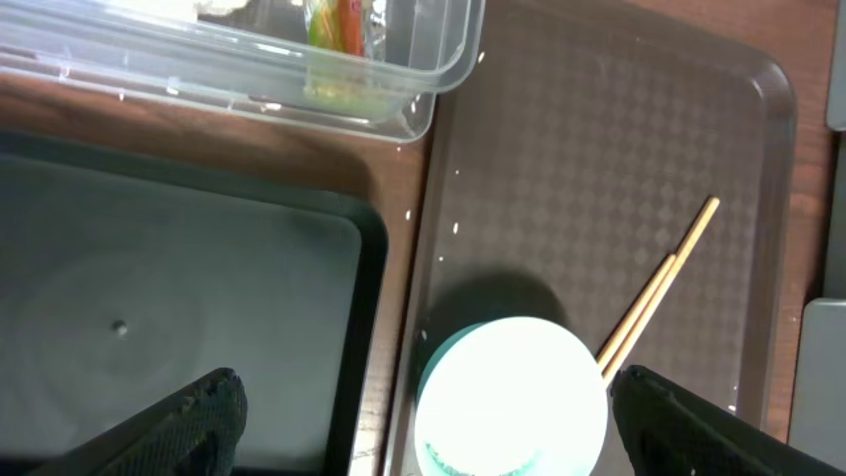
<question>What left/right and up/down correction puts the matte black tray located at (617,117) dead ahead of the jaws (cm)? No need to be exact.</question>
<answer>14 centimetres right and 1 centimetre up, then it's aligned.</answer>
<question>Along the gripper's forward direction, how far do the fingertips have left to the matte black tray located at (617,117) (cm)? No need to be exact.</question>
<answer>26 centimetres in the pointing direction.</answer>
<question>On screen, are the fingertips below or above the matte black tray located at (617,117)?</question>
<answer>In the camera image, the fingertips are below the matte black tray located at (617,117).</answer>
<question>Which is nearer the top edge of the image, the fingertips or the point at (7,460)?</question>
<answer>The fingertips are nearer the top of the image than the point at (7,460).</answer>
